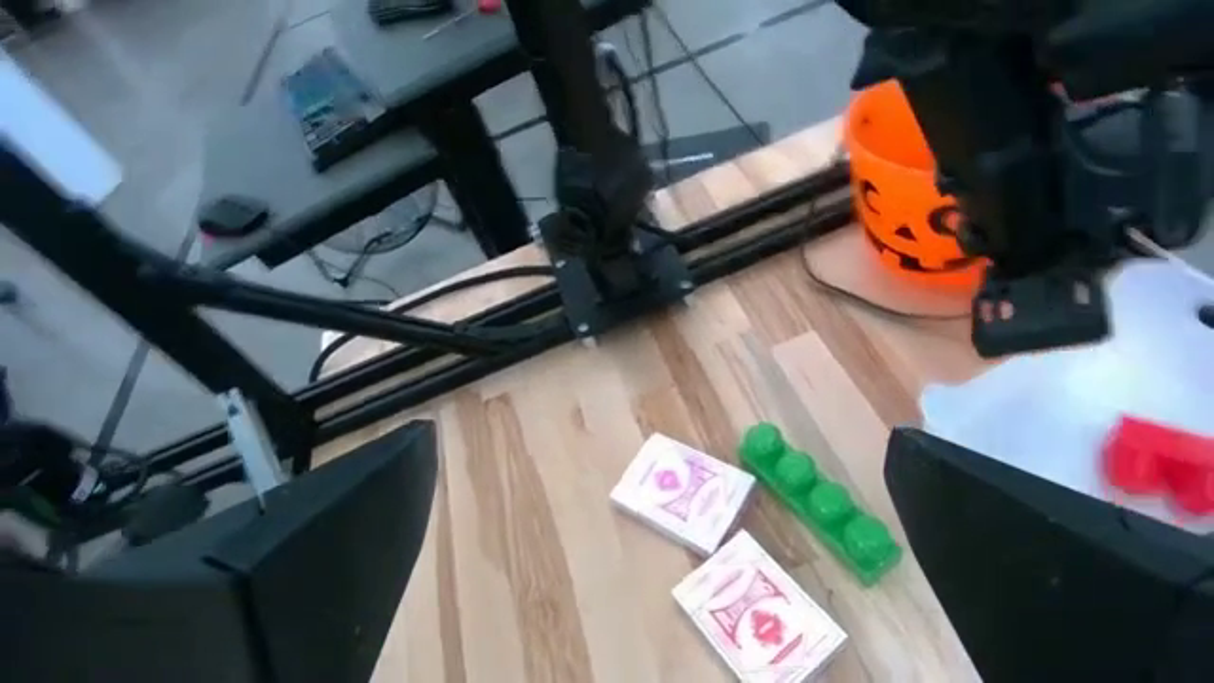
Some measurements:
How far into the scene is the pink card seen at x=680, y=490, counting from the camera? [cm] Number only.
46.0

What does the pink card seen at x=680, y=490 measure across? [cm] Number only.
9.1

